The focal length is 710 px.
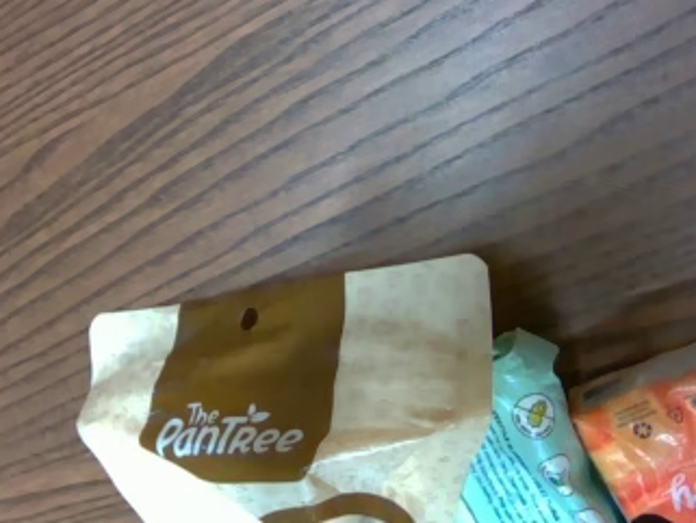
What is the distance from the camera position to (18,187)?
0.259 m

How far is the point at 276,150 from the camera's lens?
23.3cm

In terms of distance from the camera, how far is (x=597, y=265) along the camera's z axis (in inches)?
8.53

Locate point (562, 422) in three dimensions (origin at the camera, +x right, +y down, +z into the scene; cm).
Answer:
(5.8, 4.4, 19.7)

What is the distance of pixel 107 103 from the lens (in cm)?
24.4

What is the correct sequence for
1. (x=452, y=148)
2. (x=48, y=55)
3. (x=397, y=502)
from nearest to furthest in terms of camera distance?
(x=397, y=502) < (x=452, y=148) < (x=48, y=55)

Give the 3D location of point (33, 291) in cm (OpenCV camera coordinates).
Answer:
(-12.4, 1.2, 26.7)

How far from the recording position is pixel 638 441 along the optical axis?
198 millimetres

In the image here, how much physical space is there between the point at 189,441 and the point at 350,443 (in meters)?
0.056

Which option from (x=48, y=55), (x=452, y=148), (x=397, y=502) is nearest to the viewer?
(x=397, y=502)

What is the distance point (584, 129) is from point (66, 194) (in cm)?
17.9

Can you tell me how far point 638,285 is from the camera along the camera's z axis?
8.47 inches

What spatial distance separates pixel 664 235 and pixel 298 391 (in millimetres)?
114

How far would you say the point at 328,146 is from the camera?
229 millimetres

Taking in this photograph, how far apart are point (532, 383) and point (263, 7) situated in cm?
14.0

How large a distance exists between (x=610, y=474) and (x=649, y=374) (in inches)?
1.19

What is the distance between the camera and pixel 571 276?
0.219m

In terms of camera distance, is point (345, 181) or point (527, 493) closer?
point (527, 493)

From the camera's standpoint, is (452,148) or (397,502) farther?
(452,148)

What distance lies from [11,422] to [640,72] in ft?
0.863

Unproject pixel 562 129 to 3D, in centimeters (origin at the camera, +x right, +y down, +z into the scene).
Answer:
(6.2, -3.8, 21.2)

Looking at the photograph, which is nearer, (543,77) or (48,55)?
(543,77)

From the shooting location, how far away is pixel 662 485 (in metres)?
0.199
